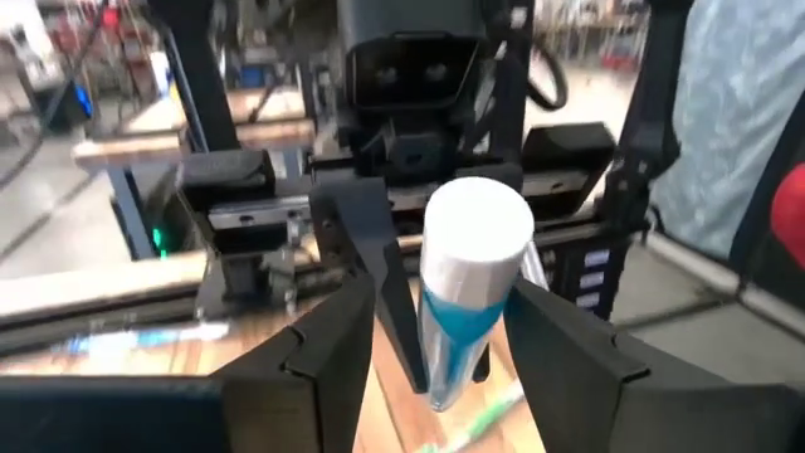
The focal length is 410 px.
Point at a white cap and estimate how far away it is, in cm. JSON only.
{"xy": [479, 219], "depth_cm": 8.2}
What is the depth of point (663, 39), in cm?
56.0
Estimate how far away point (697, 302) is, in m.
1.82
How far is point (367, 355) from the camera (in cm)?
9.4
